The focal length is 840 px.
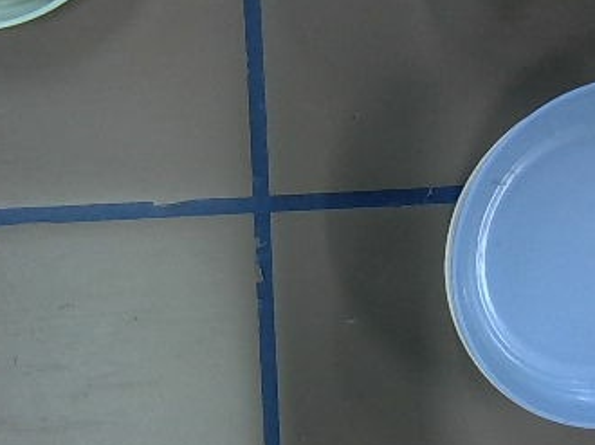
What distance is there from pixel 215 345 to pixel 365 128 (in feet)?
0.522

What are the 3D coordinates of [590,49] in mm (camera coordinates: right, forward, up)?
(175, 516, 103)

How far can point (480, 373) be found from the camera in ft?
1.710

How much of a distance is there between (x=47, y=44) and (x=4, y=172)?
7.9cm

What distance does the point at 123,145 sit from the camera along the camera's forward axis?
496 millimetres

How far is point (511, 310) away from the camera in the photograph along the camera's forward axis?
1.681ft

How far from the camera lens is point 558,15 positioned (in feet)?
1.684

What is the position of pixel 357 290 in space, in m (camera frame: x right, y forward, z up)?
(0.037, 0.513, -0.042)

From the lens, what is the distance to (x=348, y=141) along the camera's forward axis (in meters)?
0.507

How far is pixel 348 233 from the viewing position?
510mm

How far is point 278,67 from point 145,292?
156 mm

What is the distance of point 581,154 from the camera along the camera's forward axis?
0.509 meters

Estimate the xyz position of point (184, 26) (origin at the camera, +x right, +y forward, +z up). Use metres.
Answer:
(-0.066, 0.496, 0.114)

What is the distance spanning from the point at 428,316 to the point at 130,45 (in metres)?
0.241

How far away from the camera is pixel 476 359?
492 millimetres

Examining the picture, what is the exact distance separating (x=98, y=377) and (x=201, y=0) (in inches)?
9.15

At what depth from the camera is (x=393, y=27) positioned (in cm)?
50.6

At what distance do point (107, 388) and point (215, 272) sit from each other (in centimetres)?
9.7
